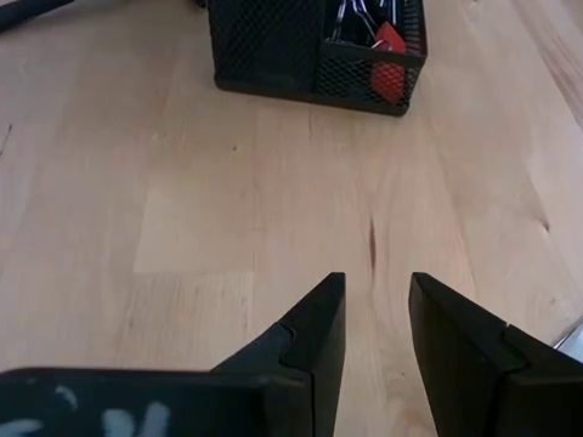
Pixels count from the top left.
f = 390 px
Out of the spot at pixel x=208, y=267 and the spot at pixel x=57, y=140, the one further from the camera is the spot at pixel x=57, y=140.
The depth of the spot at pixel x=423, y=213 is 17.9 cm.
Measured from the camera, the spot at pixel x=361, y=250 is 16.5 cm away.
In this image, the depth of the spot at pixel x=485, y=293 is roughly 15.6 cm.
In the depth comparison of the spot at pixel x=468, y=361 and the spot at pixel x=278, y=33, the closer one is the spot at pixel x=468, y=361.
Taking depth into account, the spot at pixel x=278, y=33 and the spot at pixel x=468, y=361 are 17.4 cm apart.
